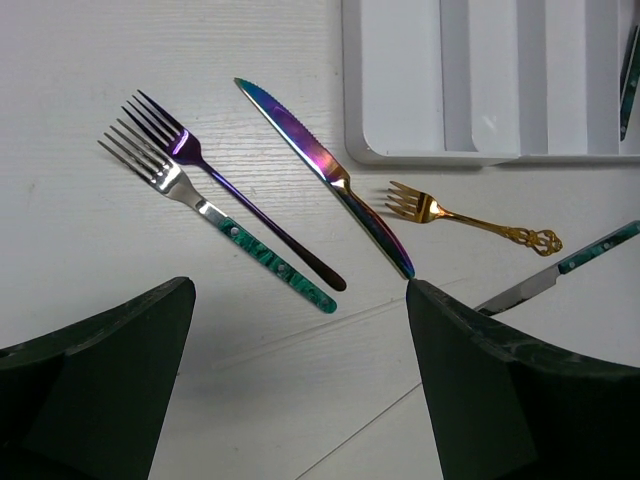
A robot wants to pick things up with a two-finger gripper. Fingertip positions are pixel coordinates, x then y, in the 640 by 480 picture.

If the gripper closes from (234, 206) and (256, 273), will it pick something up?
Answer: No

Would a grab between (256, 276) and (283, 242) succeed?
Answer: Yes

